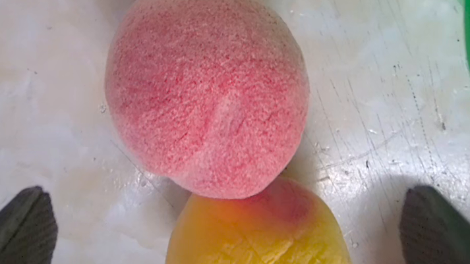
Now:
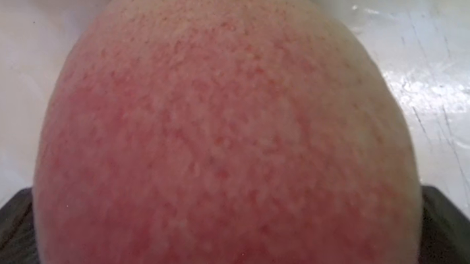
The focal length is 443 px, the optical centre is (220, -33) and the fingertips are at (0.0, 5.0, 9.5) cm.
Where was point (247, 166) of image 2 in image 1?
[224, 45]
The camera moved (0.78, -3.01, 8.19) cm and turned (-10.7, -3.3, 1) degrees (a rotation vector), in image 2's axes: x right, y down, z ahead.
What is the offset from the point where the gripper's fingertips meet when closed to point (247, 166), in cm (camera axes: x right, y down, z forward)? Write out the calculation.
In image 1: (224, 45)
Lens distortion: small
Without the rotation = (224, 45) rotated by (10.7, 3.3, -1) degrees = (250, -39)
Shift in y = -39 − 166 = -205 px
Pixels from centre = -39 − (-33) = -6 px
Depth = (focal length × move down − pixels from centre × move ahead) / shift = (443 × (-3.01) − (-6) × 8.19) / (-205) = (-1333.43 − (-49.14)) / (-205) = -1284.29 / (-205) = 6.3 cm
Right of the camera ≈ 0.4 cm
Down from the camera ≈ 2.6 cm
From the fingertips = (right, down, depth) − fingertips = (0.4, 2.6, 6.3) − (0.0, 5.0, 9.5) = (0.4, -2.4, -3.2) cm
If I closed now, would that point be between the fingertips? no
